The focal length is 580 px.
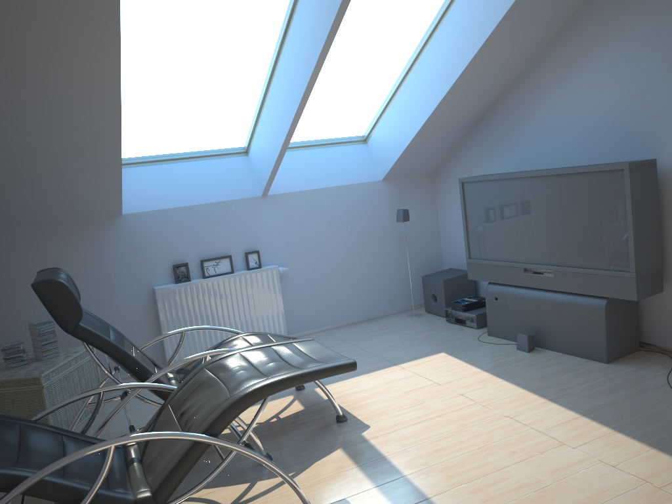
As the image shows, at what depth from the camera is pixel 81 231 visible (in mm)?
5150

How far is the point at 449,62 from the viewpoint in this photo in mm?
4993

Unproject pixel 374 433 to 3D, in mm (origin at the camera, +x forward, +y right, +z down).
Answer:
(3608, 238, 1125)

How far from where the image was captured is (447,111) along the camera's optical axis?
213 inches

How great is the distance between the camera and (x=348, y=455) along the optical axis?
337 cm

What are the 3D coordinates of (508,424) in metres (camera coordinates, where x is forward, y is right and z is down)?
(3.50, 1.04, 1.04)

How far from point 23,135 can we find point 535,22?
151 inches

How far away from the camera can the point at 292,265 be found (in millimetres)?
6002

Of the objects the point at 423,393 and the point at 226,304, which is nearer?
the point at 423,393

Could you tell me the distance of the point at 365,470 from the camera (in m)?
3.17

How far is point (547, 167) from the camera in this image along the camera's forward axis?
16.7ft

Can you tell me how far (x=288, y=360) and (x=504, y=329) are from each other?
8.84 feet

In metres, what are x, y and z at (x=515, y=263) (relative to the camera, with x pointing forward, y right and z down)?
(4.93, 1.52, 0.10)

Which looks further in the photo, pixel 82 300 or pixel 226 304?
pixel 226 304

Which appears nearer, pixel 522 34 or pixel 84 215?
pixel 522 34

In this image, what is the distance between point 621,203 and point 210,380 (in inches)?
117

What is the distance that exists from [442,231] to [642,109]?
110 inches

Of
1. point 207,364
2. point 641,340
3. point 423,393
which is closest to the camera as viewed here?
point 207,364

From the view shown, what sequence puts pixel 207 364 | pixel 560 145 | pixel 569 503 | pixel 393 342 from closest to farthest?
pixel 569 503, pixel 207 364, pixel 560 145, pixel 393 342

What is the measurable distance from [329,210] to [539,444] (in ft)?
11.5

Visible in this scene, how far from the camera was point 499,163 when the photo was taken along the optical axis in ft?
18.5

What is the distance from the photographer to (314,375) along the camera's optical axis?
2.74m

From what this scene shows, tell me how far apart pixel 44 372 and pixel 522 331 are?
146 inches
